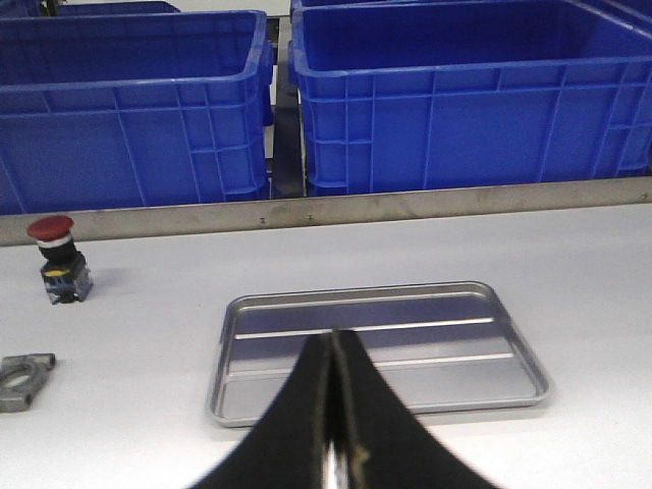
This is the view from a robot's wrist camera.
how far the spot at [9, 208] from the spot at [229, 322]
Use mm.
344 mm
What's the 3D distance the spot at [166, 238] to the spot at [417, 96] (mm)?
322 mm
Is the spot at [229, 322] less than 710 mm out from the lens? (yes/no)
Yes
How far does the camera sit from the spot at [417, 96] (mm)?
517 mm
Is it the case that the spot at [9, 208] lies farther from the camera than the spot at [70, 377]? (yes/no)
Yes
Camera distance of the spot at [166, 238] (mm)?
578 mm
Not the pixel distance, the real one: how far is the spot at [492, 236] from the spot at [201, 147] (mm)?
331 mm
